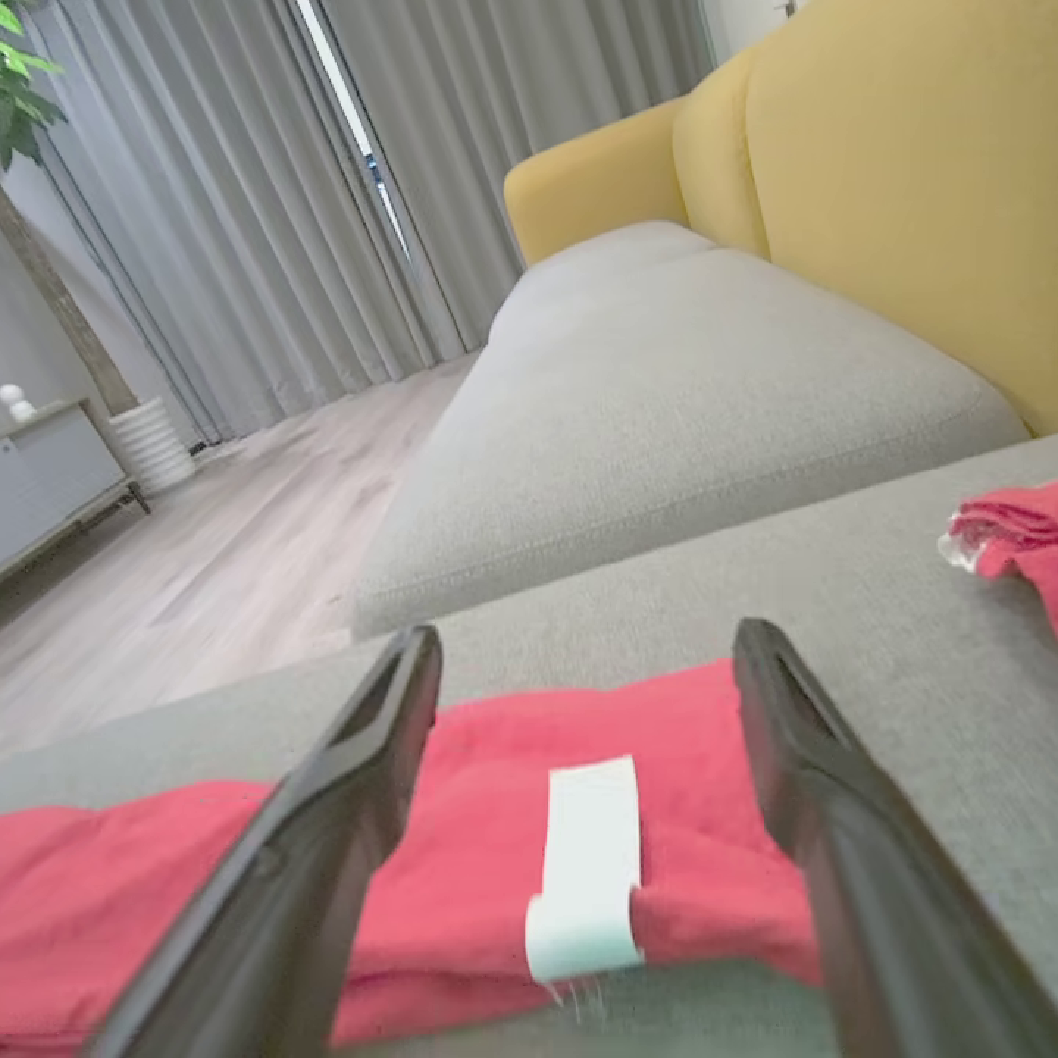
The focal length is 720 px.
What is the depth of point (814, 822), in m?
0.077
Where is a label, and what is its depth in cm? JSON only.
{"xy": [587, 836], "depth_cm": 18.5}
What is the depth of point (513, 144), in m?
3.146
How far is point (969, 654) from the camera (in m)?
0.238
